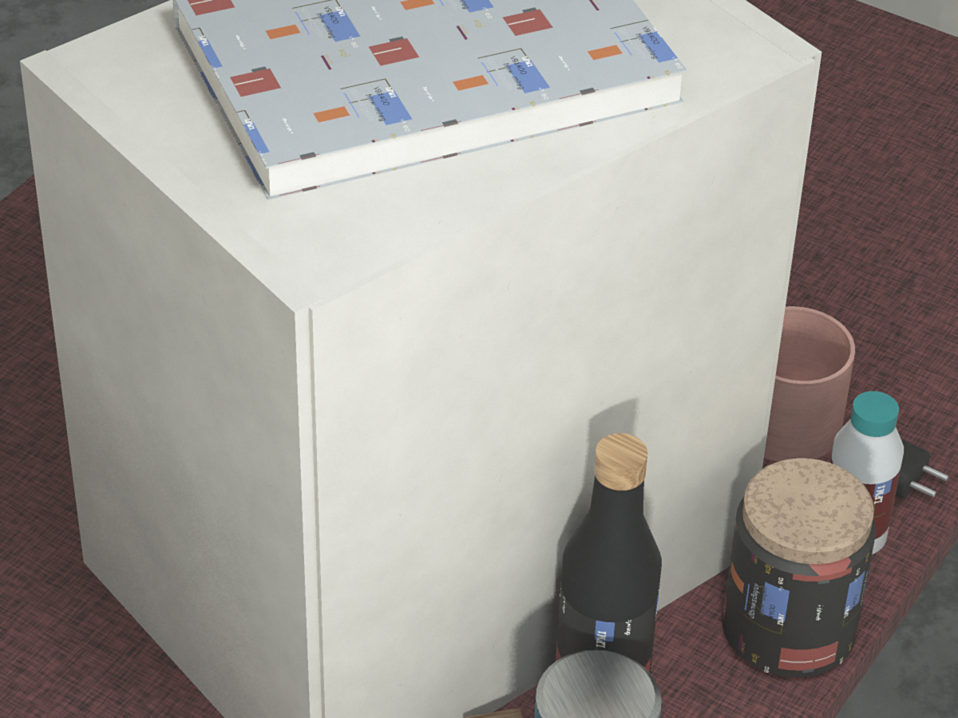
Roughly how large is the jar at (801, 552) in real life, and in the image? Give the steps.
Actual span ≈ 14.3 cm
Opposite edges: (784, 676), (815, 460)
Apparent span = √((815 − 784)² + (676 − 460)²) = 218 px
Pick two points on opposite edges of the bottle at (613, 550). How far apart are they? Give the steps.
Actual span ≈ 5.7 cm
Opposite edges: (566, 545), (660, 555)
Apparent span = √((660 − 566)² + (555 − 545)²) = 95 px
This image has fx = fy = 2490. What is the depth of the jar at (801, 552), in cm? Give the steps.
Depth = focal length × actual span / apparent span = 2490 × 14.3 / 218 = 163.3 cm
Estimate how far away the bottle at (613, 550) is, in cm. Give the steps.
Depth = focal length × actual span / apparent span = 2490 × 5.7 / 95 = 149.4 cm
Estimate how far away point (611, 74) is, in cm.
136.3
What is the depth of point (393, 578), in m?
1.43
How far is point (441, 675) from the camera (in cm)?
152.9
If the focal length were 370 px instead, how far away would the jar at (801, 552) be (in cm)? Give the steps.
Depth = focal length × actual span / apparent span = 370 × 14.3 / 218 = 24.3 cm
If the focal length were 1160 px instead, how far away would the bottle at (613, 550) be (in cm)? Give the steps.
Depth = focal length × actual span / apparent span = 1160 × 5.7 / 95 = 69.6 cm
